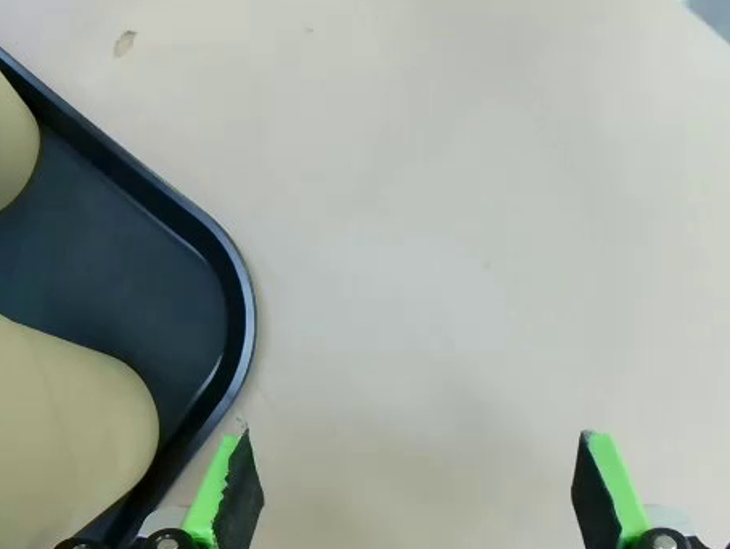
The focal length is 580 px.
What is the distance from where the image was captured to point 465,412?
0.823ft

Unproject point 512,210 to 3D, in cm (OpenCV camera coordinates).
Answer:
(6.9, -3.1, 26.9)

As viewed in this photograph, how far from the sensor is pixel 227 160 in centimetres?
26.5

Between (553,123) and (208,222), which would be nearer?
(208,222)

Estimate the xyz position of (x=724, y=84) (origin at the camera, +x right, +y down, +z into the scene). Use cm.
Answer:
(21.7, -11.8, 29.4)

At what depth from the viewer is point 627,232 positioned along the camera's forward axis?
271 millimetres

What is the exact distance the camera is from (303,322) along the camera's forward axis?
0.254 meters

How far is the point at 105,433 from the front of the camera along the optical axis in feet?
0.552

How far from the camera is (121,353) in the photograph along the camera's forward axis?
0.244 m

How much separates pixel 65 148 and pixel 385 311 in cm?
17.6

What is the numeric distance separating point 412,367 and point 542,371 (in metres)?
0.061

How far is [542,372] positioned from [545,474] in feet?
0.156

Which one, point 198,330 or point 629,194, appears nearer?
point 198,330

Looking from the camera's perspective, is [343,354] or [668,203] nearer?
[343,354]

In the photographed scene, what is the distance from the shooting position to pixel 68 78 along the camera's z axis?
26.8cm

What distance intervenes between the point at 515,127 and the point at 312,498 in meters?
0.200

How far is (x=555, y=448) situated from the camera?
9.85 inches

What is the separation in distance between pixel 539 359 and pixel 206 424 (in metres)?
0.151

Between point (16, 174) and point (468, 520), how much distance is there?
0.265 m

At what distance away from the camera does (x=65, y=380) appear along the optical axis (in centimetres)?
14.9

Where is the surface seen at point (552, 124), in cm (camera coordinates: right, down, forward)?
(9.4, -7.7, 27.9)
